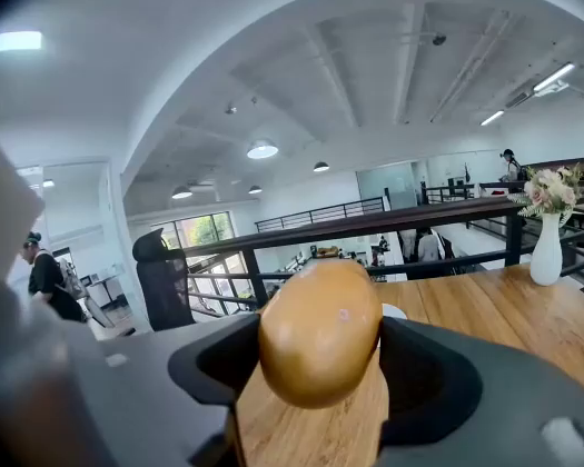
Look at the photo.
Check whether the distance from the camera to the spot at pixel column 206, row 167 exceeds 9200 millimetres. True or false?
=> false
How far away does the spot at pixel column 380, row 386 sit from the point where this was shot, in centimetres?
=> around 19.6 centimetres
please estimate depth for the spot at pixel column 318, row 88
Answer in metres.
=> around 3.059 metres
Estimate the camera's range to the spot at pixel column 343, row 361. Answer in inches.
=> around 2.5 inches
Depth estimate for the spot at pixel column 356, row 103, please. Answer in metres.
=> around 3.675 metres
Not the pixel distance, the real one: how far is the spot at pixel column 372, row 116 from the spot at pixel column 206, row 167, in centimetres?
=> around 561.2 centimetres
